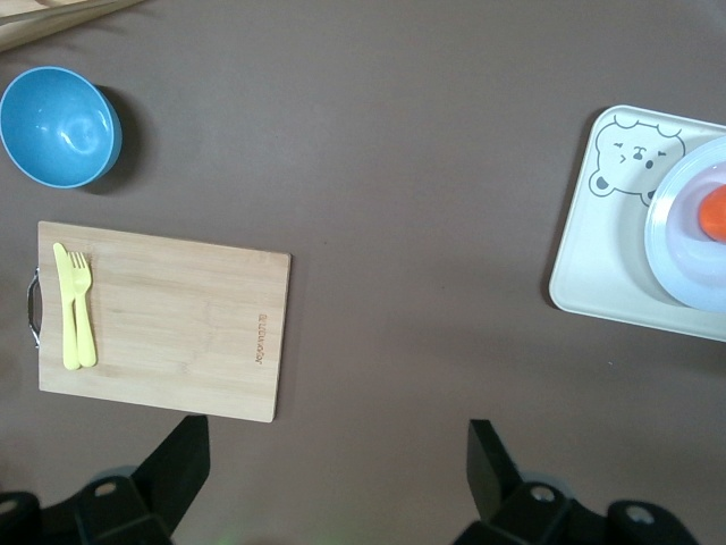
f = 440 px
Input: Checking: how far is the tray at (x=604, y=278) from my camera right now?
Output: Somewhere near 22.9 inches.
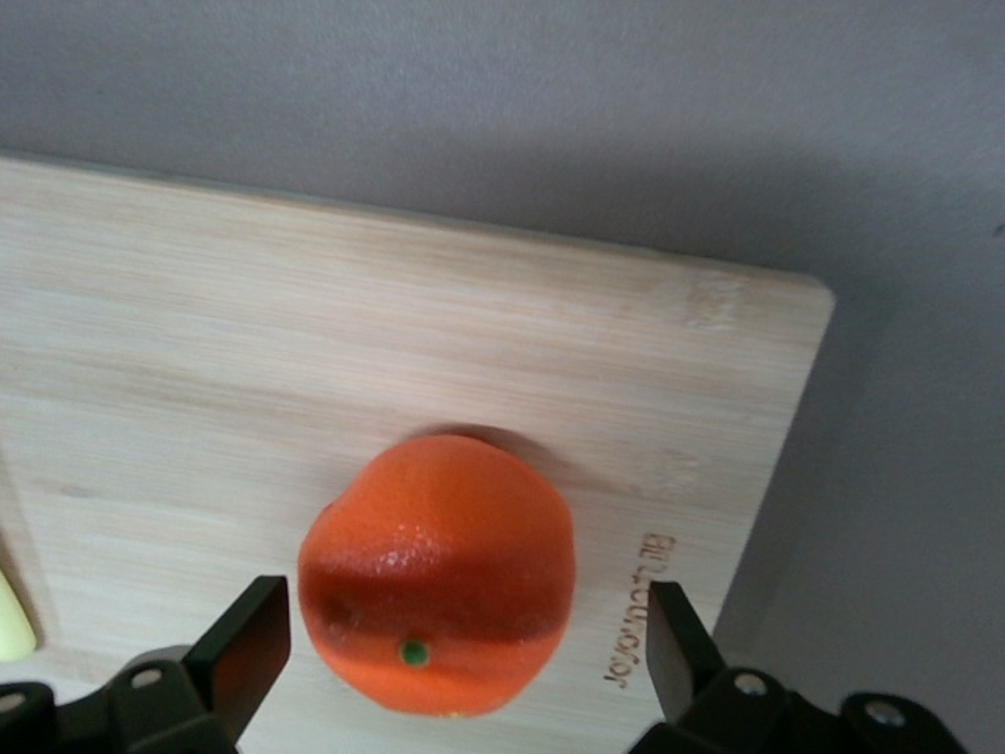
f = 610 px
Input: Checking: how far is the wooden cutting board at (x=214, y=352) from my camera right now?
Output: Somewhere near 7.1 inches.
